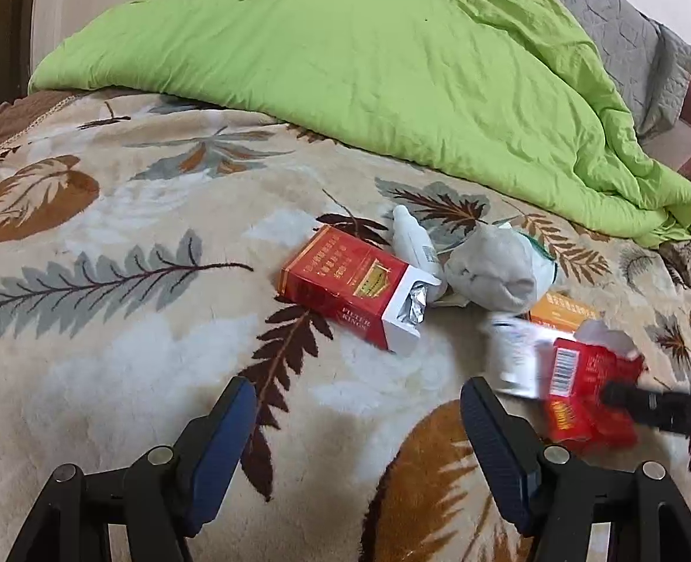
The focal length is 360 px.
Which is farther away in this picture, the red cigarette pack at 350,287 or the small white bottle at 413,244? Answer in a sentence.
Between the small white bottle at 413,244 and the red cigarette pack at 350,287, the one that lies farther from the camera is the small white bottle.

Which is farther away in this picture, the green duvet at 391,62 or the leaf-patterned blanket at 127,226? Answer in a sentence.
Between the leaf-patterned blanket at 127,226 and the green duvet at 391,62, the one that lies farther from the camera is the green duvet.

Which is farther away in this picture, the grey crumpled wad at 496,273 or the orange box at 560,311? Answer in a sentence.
Between the orange box at 560,311 and the grey crumpled wad at 496,273, the one that lies farther from the camera is the orange box.

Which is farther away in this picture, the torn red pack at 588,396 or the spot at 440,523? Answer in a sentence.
Between the spot at 440,523 and the torn red pack at 588,396, the one that lies farther from the camera is the torn red pack at 588,396.

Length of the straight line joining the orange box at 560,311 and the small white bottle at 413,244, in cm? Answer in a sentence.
Between the orange box at 560,311 and the small white bottle at 413,244, the distance is 13.1 centimetres.

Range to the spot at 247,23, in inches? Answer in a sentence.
Along the camera's viewing axis, the spot at 247,23 is 14.6 inches out.

